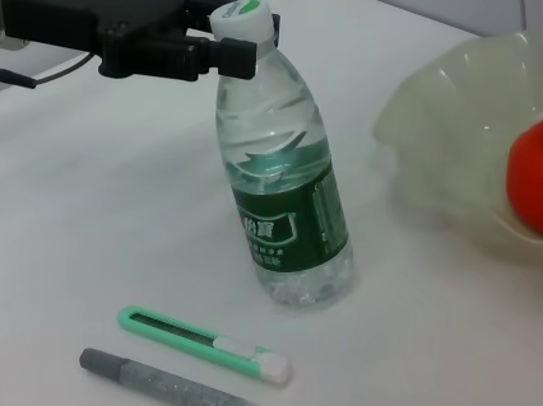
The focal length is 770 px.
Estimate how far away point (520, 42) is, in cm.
54.1
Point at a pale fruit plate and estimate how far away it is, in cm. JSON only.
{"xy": [451, 120], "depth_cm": 53.1}
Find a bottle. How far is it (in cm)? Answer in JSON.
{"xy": [273, 145], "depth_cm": 40.1}
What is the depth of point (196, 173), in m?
0.610
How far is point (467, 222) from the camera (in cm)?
45.4
